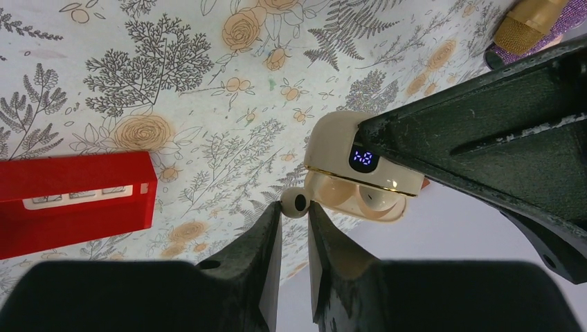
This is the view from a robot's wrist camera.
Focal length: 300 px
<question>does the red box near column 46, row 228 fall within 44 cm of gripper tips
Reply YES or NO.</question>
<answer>YES</answer>
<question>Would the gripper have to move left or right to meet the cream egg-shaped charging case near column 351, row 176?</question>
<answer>right</answer>
